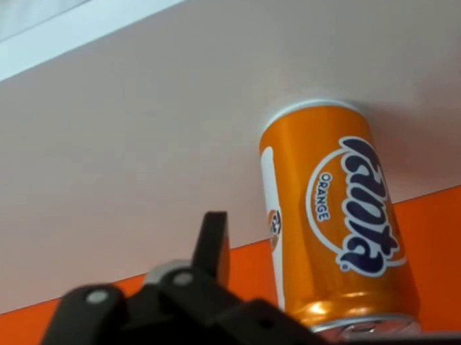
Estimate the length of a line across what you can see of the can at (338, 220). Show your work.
Actual size ≈ 5.1 cm
Opposite edges: (270, 229), (394, 213)
Size in pixels = √((394 − 270)² + (229 − 213)²) = 125 px
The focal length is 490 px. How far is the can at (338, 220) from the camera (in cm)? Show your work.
Depth = focal length × actual size ÷ size in pixels = 490 × 5.1 ÷ 125 = 20.0 cm
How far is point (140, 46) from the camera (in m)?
0.188
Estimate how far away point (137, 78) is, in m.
0.201
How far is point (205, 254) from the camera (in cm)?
13.2
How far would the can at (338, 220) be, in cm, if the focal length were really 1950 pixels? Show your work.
Depth = focal length × actual size ÷ size in pixels = 1950 × 5.1 ÷ 125 = 79.6 cm
